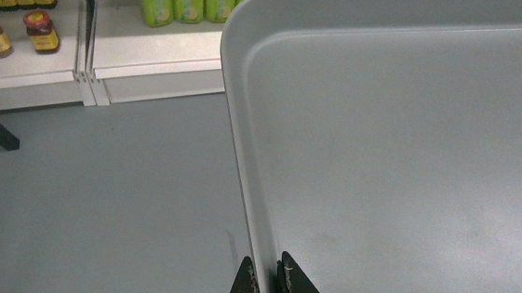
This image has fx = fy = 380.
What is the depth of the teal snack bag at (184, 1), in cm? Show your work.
Real size ≈ 9.4 cm
Endpoints: (174, 1), (203, 1)
Size in the image = 203 - 174 = 29 px
Depth = focal length · real size / size in the image = 380 · 9.4 / 29 = 123.2 cm
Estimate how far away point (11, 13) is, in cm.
129.6
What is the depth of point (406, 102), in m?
0.136
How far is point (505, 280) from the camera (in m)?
0.105
